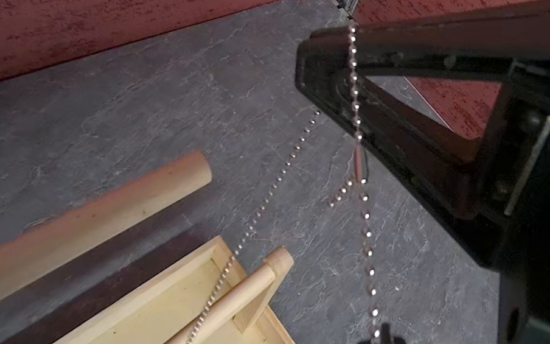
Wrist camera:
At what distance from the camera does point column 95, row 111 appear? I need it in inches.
20.3 inches

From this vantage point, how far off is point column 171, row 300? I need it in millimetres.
438 millimetres

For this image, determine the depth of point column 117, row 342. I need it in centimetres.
41.3 centimetres

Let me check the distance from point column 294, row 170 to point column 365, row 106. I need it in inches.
16.4 inches

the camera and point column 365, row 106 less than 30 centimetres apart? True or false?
True

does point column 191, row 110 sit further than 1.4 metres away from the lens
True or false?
False

